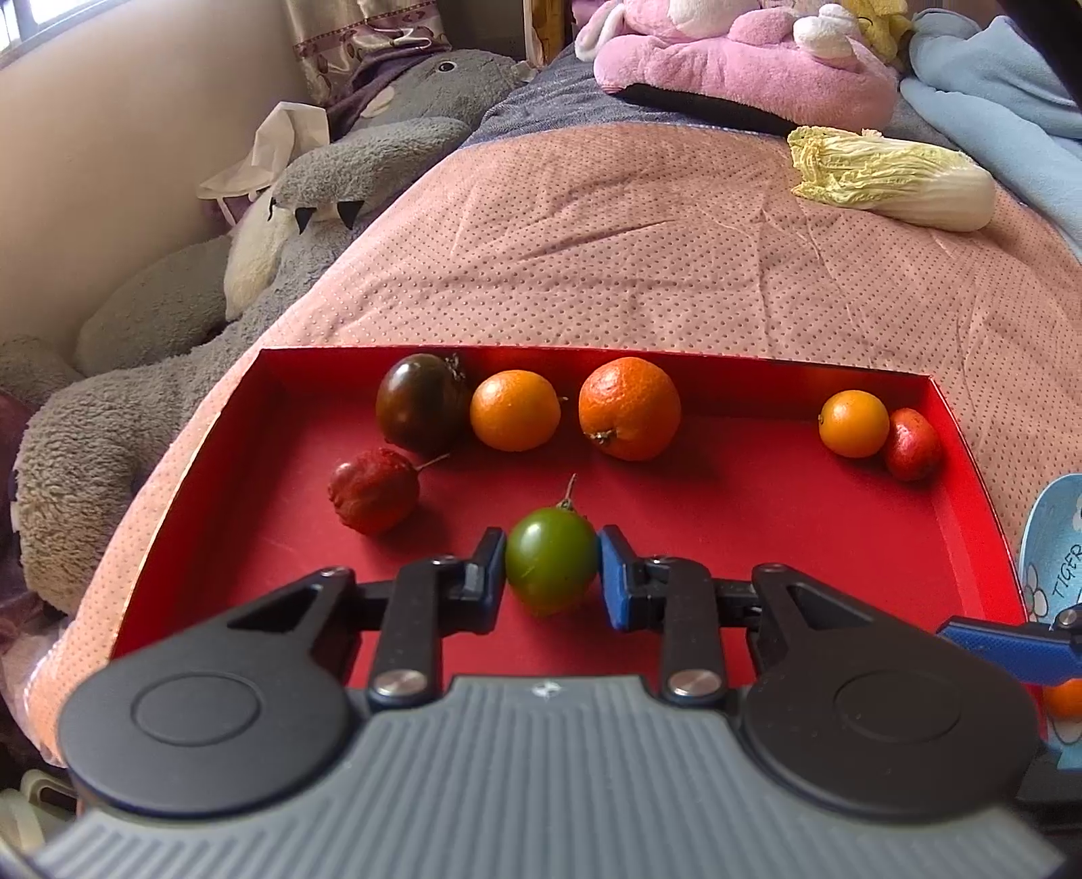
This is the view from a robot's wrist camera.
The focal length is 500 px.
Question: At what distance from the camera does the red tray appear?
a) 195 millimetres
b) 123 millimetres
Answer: a)

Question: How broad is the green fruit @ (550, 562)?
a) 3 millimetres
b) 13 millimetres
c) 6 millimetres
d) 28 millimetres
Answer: d)

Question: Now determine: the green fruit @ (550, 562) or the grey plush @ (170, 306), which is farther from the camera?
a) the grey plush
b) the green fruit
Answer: a)

